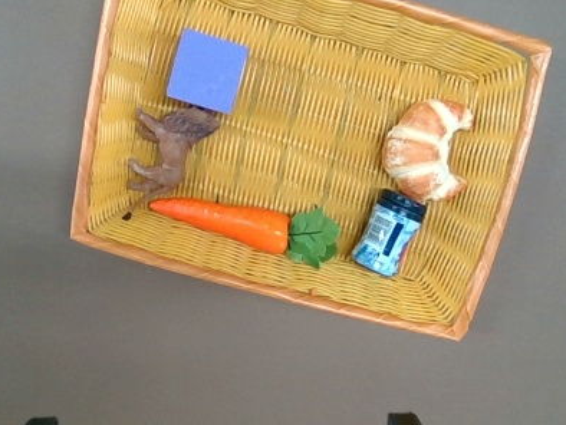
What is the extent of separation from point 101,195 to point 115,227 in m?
0.033

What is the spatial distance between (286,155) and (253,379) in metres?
0.245

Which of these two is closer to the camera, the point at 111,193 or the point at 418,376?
the point at 111,193

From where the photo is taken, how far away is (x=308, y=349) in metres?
0.598

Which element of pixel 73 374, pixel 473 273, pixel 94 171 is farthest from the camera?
pixel 73 374

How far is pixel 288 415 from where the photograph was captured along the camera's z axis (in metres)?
0.609

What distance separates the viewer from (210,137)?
559mm

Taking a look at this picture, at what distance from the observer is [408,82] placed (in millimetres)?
553

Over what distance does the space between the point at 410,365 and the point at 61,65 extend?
479 mm

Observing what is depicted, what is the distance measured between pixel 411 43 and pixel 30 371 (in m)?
0.518

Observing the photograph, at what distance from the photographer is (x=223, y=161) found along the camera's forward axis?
0.564 metres

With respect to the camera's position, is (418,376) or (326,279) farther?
(418,376)

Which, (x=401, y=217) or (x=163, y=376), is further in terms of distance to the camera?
(x=163, y=376)

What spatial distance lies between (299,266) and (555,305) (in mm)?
281

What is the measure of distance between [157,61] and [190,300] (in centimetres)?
24.7

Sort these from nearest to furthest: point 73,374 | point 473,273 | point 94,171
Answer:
point 94,171 < point 473,273 < point 73,374

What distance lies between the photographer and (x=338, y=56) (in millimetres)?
548

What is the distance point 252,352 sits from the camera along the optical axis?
23.48 inches

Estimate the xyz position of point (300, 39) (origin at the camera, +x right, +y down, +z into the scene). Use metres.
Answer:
(0.017, -0.168, 0.543)

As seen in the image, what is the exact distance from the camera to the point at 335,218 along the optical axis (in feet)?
1.885

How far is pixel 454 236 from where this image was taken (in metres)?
0.565

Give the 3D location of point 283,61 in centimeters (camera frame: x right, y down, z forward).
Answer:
(0.0, -14.8, 54.7)

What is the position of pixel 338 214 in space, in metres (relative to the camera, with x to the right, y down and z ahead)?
(0.056, 0.002, 0.574)
